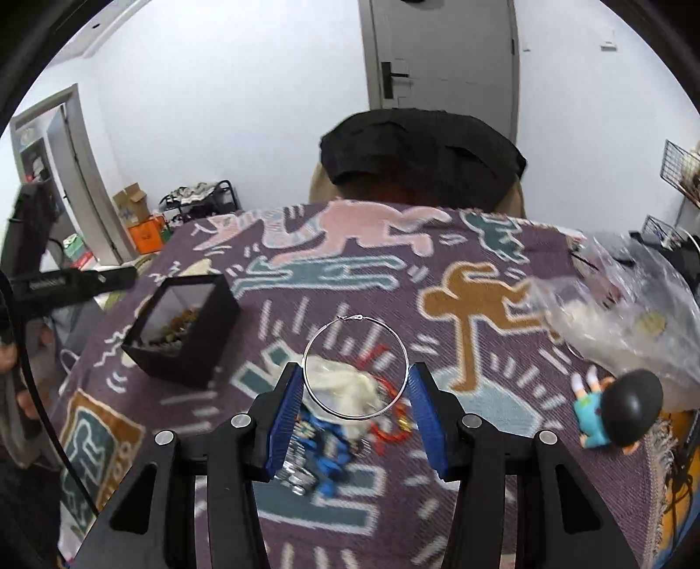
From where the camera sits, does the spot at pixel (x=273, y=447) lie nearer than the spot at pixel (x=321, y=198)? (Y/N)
Y

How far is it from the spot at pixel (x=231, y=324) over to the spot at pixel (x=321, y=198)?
0.420 metres

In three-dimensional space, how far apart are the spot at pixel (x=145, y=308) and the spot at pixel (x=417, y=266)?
0.353 metres

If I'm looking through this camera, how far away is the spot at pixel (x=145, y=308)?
0.256 metres

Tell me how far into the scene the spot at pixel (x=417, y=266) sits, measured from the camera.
0.346 metres

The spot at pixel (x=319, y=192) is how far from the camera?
0.605 metres

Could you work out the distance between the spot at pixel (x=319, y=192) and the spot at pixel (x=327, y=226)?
0.227 metres

